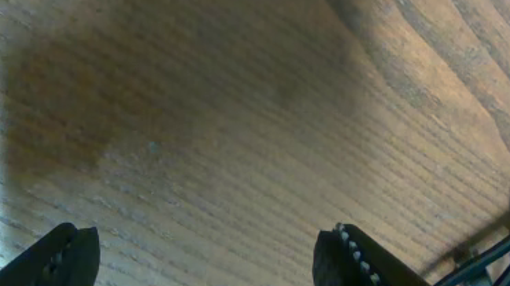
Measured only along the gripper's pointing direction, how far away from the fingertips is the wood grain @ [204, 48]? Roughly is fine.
5 centimetres
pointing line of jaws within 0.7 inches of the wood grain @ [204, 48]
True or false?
false
